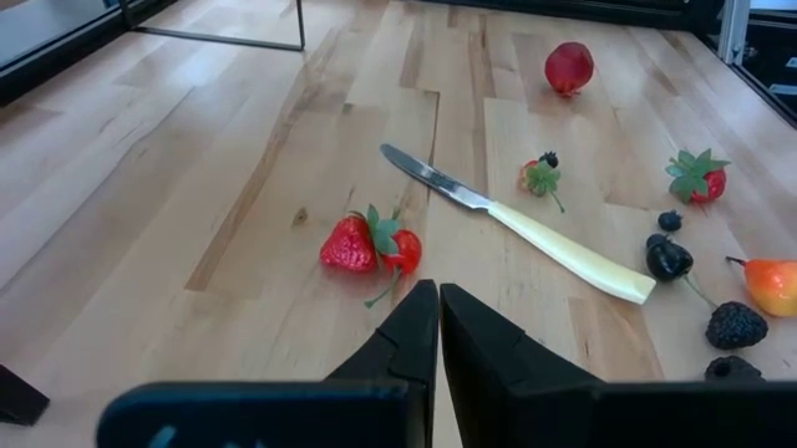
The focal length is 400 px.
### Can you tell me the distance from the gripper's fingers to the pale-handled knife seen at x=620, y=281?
17.2 cm

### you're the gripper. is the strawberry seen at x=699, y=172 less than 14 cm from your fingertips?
no

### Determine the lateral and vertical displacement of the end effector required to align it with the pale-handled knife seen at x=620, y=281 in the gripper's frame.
11.7 cm right / 5.4 cm down

